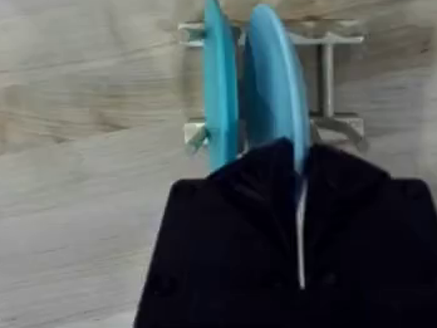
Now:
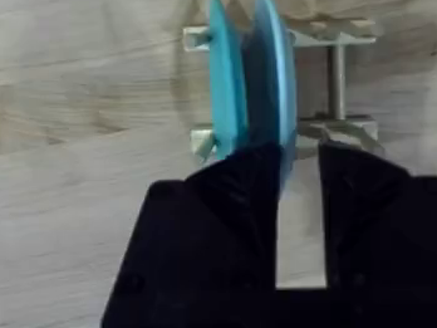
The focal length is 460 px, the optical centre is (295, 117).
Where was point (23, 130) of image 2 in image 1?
[30, 129]
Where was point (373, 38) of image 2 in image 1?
[360, 37]
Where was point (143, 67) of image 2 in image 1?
[145, 67]
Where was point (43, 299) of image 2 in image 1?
[49, 294]
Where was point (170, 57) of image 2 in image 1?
[170, 57]
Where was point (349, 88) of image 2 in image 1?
[338, 85]
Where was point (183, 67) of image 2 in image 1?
[182, 66]
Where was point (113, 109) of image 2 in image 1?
[116, 108]
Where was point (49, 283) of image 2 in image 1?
[55, 278]
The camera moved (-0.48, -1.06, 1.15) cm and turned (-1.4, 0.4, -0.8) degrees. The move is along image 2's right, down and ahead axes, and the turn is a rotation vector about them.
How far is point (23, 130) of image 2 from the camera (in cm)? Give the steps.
In image 1: (30, 129)
Lens distortion: small
Without the rotation = (30, 129) rotated by (1.4, -0.4, 0.8) degrees = (26, 114)
Disparity in y = 114 − 130 = -16 px
Pixels from centre = 114 − 117 = -3 px
Depth = (focal length × move down − pixels from centre × move ahead) ÷ disparity = (460 × (-1.06) − (-3) × 1.15) ÷ (-16) = (-487.6 − (-3.45)) ÷ (-16) = -484.15 ÷ (-16) = 30.3 cm
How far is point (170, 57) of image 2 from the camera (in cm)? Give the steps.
In image 1: (170, 57)
Lens distortion: small
Without the rotation = (170, 57) rotated by (1.4, -0.4, 0.8) degrees = (167, 44)
Disparity in y = 44 − 57 = -13 px
Pixels from centre = 44 − 117 = -73 px
Depth = (focal length × move down − pixels from centre × move ahead) ÷ disparity = (460 × (-1.06) − (-73) × 1.15) ÷ (-13) = (-487.6 − (-83.95)) ÷ (-13) = -403.65 ÷ (-13) = 31.0 cm
